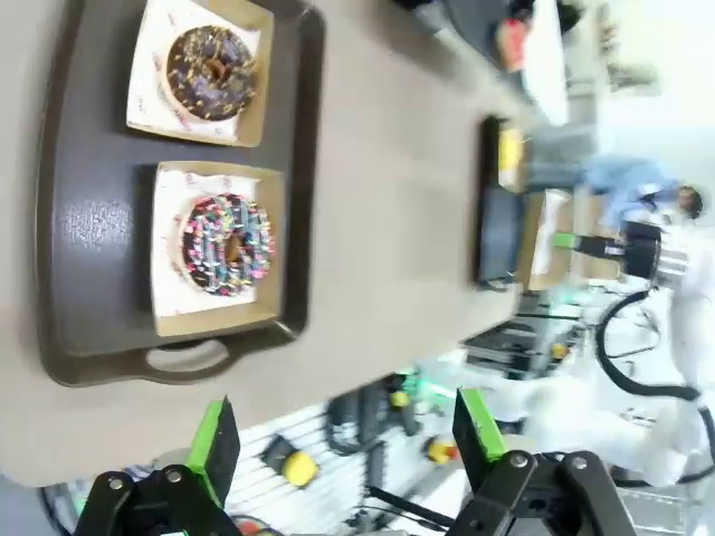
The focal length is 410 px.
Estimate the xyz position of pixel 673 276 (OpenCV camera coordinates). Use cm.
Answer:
(47.9, 0.5, 48.0)

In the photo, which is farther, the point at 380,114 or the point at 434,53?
the point at 434,53

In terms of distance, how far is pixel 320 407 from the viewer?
0.735 metres

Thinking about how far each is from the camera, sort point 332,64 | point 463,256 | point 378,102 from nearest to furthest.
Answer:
1. point 332,64
2. point 378,102
3. point 463,256

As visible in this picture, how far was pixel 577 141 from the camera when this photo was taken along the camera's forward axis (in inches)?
128.49

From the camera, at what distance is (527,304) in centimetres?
238.7

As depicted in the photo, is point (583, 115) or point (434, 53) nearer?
point (434, 53)

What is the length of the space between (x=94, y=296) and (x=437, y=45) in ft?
2.188

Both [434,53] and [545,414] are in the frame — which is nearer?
[434,53]

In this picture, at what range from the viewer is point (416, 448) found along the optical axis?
3.481ft

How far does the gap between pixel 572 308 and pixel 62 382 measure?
2.879 metres

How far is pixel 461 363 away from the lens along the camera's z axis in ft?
3.879

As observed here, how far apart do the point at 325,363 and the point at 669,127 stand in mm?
4397

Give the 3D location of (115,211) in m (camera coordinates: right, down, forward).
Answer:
(-0.203, -0.052, 0.297)

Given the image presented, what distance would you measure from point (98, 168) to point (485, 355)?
8.603 ft

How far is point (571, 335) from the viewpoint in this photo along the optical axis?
2.563 meters

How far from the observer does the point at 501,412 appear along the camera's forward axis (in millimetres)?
956

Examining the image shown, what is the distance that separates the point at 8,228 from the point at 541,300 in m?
2.519

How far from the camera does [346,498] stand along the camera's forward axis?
835mm

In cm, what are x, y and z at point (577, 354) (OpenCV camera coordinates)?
(159.6, 59.0, 259.8)

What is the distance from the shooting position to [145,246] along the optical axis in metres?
0.322

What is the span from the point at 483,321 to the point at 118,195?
815mm

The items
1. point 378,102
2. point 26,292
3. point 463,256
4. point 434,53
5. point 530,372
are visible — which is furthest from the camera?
point 530,372
